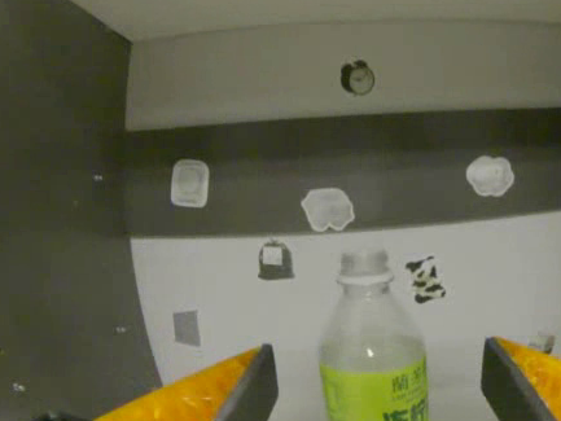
**What is the distance between the camera and the surface at (410, 11)? (in centimetres)**
31.9 cm.

**Locate the bottle with one point. It may not be in the frame, in which case answer "n/a".**
(373, 398)

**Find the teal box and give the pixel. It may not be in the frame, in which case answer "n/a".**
n/a

